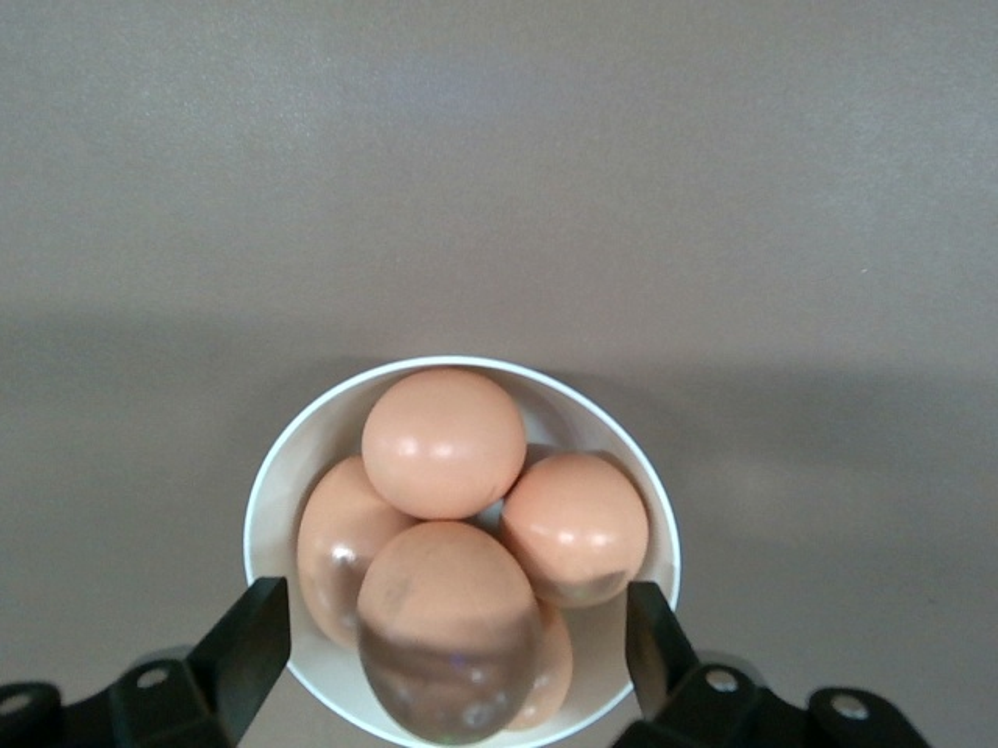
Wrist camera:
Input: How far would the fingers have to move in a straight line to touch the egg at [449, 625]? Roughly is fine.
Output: I estimate 28mm.
